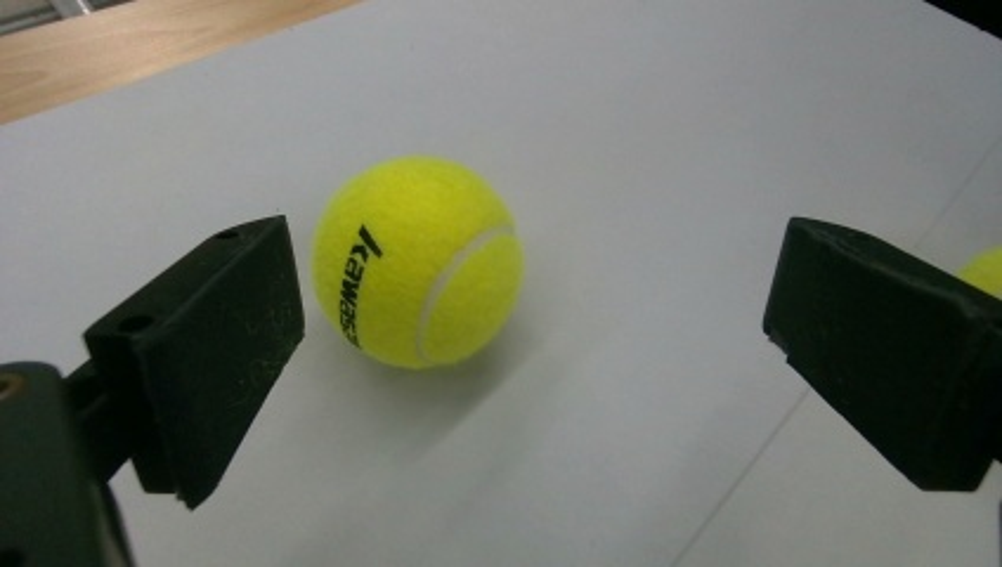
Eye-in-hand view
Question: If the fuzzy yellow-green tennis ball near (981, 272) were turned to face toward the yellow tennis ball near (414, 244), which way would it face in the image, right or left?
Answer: left

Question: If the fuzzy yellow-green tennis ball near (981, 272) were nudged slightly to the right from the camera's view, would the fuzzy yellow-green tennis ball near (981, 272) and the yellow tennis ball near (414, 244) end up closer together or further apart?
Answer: further apart

